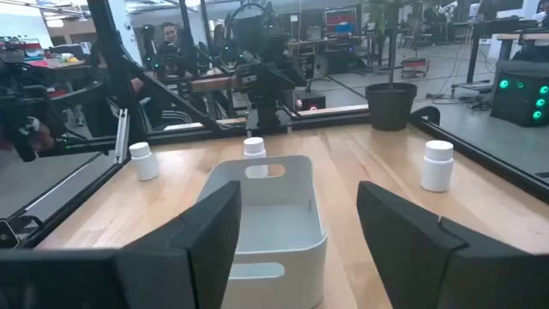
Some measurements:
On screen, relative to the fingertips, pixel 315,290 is lower.
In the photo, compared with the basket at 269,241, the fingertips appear higher.
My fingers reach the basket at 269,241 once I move 1.8 centimetres to the left, 17.8 centimetres down and 20.2 centimetres forward.
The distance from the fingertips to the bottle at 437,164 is 37.5 centimetres.
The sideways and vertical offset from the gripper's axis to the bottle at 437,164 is 22.9 centimetres to the right and 10.2 centimetres down.
